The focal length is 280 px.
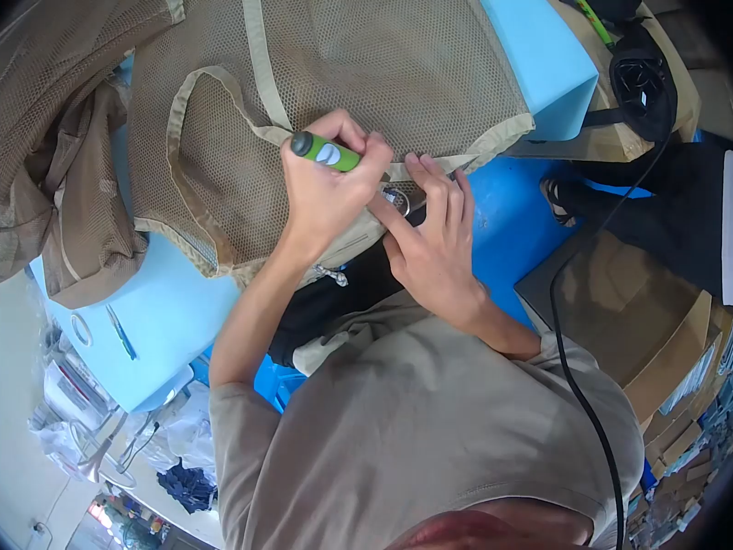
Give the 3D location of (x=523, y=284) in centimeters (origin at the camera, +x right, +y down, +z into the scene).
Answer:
(66.1, 3.6, 105.3)

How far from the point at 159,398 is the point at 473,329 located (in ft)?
3.11

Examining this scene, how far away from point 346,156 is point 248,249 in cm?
16.6

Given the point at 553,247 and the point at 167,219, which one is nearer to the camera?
the point at 167,219

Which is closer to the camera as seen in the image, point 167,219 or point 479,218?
point 167,219

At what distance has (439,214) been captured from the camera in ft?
0.83

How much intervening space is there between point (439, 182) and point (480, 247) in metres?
0.90

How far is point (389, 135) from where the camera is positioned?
0.820 feet

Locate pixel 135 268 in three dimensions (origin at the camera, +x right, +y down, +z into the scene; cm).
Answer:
(-33.0, -1.2, 30.3)

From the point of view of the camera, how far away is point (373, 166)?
211 mm

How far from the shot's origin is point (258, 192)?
285mm

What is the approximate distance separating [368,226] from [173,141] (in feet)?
0.82

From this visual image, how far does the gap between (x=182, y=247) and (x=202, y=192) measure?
0.07 m

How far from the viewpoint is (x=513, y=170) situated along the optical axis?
0.96 m

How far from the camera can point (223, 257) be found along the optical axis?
0.873 feet

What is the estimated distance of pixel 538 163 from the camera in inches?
36.85

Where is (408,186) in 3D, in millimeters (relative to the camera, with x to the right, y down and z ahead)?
(44, -90, 276)

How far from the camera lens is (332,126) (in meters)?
0.20

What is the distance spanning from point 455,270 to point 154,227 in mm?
364

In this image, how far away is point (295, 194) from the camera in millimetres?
225
